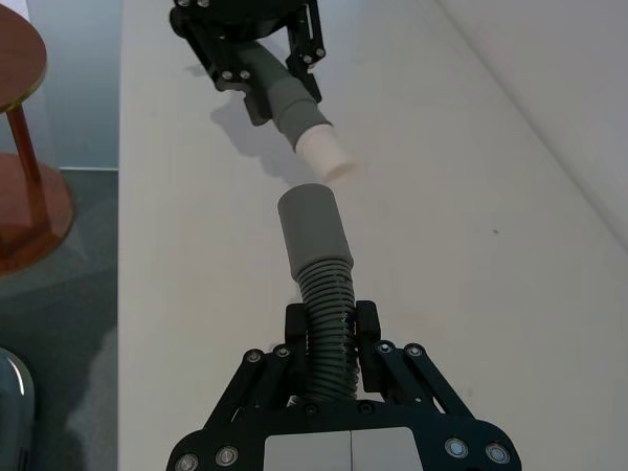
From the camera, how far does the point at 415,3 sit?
58.0cm

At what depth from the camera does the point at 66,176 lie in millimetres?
1130

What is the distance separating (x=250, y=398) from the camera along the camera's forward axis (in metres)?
0.137

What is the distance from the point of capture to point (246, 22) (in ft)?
0.727

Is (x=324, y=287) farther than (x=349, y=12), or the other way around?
(x=349, y=12)

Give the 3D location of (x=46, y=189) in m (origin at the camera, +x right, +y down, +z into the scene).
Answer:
(-0.703, -0.120, 1.071)

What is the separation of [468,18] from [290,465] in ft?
2.274

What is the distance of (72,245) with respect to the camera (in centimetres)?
103.9

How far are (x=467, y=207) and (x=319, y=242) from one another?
256 millimetres

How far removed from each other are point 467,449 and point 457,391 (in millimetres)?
210

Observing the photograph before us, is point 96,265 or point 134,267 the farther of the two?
point 96,265

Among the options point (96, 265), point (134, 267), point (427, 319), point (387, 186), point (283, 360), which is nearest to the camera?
point (283, 360)

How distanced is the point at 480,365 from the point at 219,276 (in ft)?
0.664

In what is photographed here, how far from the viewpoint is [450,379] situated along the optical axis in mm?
295

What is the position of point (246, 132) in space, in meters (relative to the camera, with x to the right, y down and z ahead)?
(-0.059, -0.090, 0.359)

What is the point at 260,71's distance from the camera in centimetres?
23.0

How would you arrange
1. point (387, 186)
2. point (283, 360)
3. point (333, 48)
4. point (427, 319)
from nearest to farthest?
1. point (283, 360)
2. point (427, 319)
3. point (387, 186)
4. point (333, 48)

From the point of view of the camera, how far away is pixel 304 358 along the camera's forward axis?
149 millimetres

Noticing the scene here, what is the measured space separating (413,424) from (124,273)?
8.23 inches

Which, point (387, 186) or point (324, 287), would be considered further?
point (387, 186)

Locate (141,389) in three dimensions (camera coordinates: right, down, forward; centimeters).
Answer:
(-9.4, 8.5, 22.5)

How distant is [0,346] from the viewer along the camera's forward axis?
0.827m

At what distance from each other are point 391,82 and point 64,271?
926 millimetres
